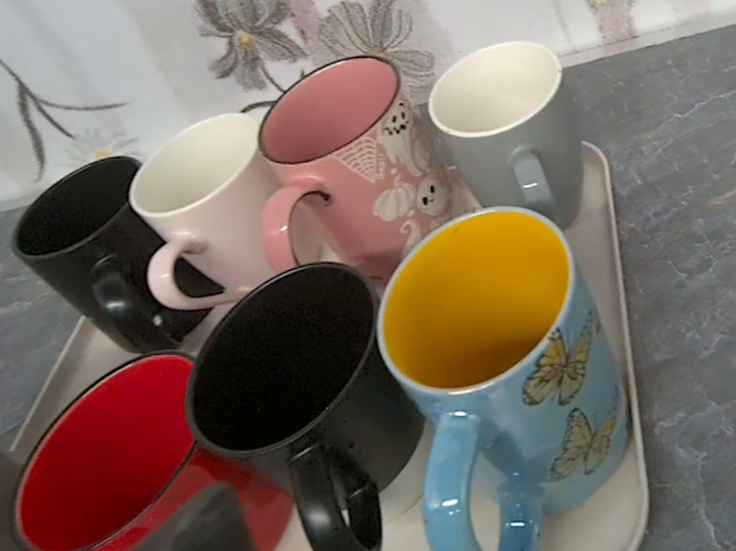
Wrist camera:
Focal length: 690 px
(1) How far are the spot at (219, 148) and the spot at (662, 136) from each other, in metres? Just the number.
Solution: 0.30
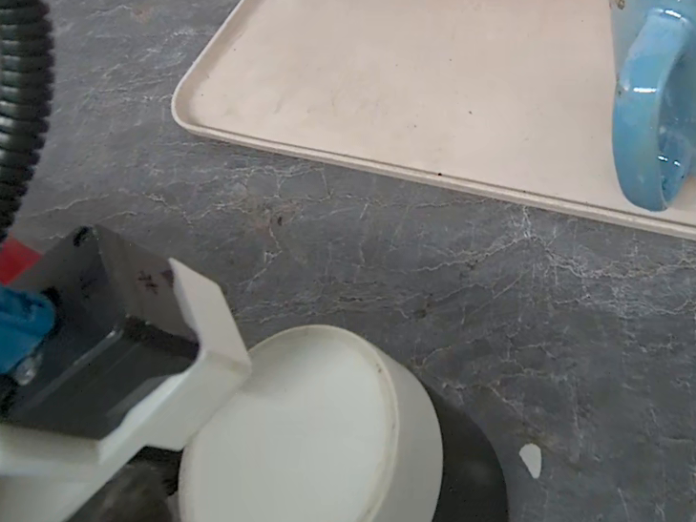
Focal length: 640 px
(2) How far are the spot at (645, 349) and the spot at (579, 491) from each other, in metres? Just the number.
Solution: 0.06
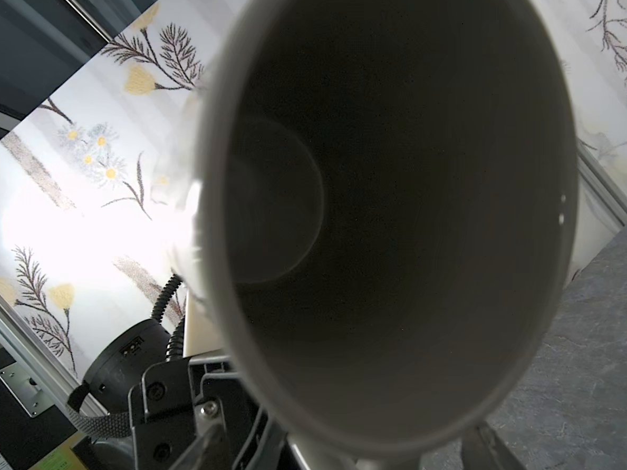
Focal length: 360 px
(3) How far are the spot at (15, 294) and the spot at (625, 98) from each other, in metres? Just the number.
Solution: 1.14
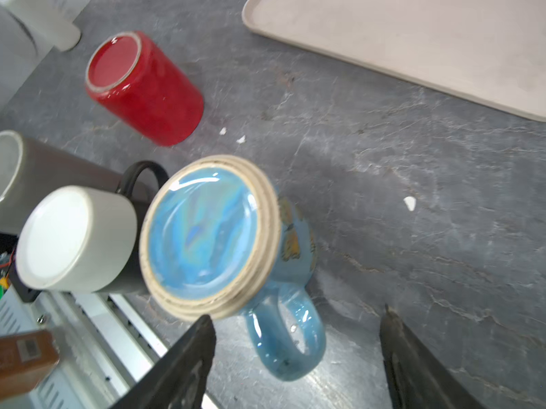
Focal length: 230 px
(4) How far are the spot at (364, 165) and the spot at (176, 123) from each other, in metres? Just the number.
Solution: 0.22
